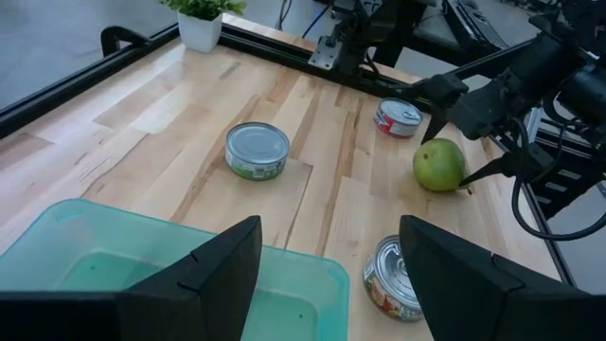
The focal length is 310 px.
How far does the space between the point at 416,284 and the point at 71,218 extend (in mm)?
287

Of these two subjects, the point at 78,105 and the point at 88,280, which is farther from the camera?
the point at 78,105

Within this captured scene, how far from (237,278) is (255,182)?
1.089ft

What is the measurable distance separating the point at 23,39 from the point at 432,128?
102.90 inches

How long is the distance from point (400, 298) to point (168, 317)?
0.290 metres

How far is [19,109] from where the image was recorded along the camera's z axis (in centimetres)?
37.8

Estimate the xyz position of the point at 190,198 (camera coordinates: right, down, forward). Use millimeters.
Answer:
(-136, 29, 363)

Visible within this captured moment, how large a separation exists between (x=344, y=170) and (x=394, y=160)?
0.102m

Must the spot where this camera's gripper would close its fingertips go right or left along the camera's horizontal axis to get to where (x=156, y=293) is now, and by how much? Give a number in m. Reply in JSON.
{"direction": "left", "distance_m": 0.038}

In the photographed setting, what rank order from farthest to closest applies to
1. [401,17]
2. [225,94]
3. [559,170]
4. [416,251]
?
1. [401,17]
2. [559,170]
3. [225,94]
4. [416,251]

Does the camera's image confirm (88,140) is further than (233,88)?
No

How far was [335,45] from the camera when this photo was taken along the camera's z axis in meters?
0.720

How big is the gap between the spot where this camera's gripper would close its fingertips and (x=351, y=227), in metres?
0.285

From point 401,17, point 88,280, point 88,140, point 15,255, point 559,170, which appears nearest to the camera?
point 15,255

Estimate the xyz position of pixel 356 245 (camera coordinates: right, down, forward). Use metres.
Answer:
(0.061, 0.087, 0.369)

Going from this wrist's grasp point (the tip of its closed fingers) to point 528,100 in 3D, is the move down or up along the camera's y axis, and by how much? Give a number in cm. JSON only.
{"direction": "up", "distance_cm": 10.4}

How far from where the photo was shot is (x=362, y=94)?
2.131 feet

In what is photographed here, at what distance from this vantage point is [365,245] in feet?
1.220

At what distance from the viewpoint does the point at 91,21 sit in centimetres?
230.8

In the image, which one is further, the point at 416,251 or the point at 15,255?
the point at 15,255

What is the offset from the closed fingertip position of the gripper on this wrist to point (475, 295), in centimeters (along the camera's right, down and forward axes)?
(2.7, 0.8, -4.2)

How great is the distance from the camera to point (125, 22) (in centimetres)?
241.7

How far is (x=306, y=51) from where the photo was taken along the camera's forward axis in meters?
0.696

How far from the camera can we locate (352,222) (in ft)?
1.290

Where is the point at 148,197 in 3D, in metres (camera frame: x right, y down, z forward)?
(-0.181, 0.027, 0.350)

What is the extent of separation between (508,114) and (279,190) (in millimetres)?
295

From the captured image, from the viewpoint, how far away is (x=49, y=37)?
2.039m
